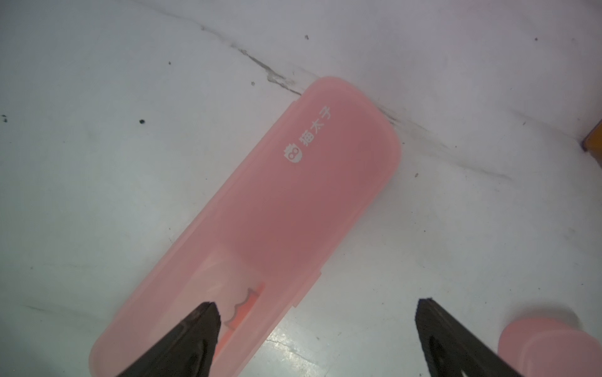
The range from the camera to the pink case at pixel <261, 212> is 0.136 metres.
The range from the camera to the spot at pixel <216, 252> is 0.133 metres.
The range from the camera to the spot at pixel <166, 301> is 0.130 metres.
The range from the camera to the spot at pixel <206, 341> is 0.081 metres.
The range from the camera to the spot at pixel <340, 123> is 0.143 metres.
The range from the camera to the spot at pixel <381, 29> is 0.149 metres.
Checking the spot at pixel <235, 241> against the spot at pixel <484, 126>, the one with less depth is the spot at pixel <235, 241>.
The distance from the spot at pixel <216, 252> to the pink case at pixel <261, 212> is 0.036 metres.
